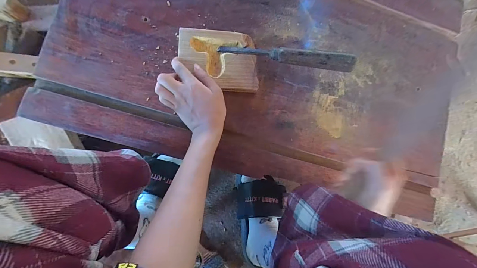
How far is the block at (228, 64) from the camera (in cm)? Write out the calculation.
Opposite edges: (177, 56), (256, 56)
Real span ≈ 14.2 cm
Span in pixels = 256 - 177 = 79 px
Focal length ≈ 220 px
Depth = focal length × real span / span in pixels = 220 × 14.2 / 79 = 39.5 cm
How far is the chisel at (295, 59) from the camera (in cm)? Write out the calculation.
Opposite edges: (219, 47), (355, 64)
Real span ≈ 23.8 cm
Span in pixels = √((355 - 219)² + (64 - 47)²) = 137 px
Depth = focal length × real span / span in pixels = 220 × 23.8 / 137 = 38.2 cm
